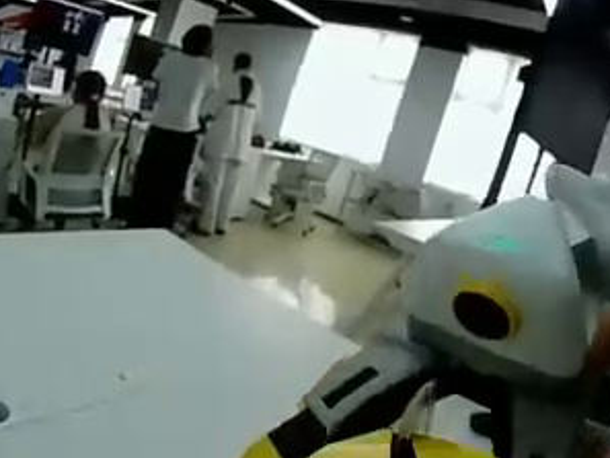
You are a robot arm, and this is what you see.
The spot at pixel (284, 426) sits 0.6 feet from the camera.
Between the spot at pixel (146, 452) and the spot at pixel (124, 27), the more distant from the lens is the spot at pixel (124, 27).
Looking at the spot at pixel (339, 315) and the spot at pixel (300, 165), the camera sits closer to the spot at pixel (339, 315).
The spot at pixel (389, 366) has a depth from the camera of 0.6 feet.
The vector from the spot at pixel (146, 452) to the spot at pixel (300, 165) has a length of 15.3 feet.
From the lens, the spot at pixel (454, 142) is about 15.6 feet away.
